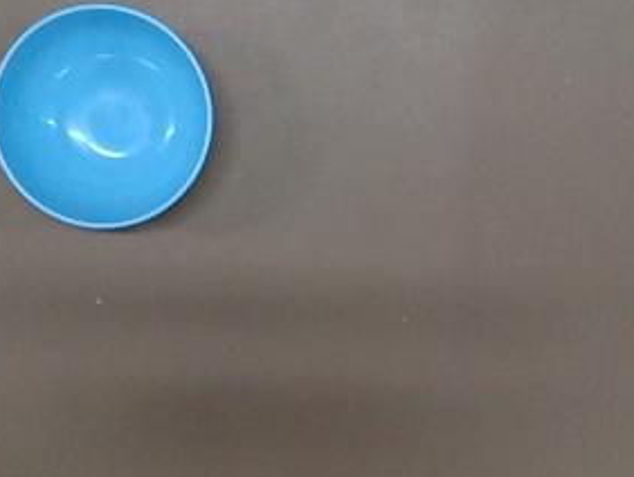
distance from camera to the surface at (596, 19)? 57 cm
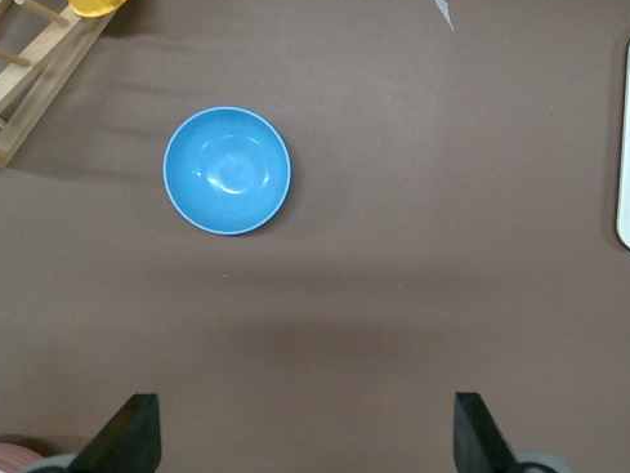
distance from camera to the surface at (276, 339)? 61 cm
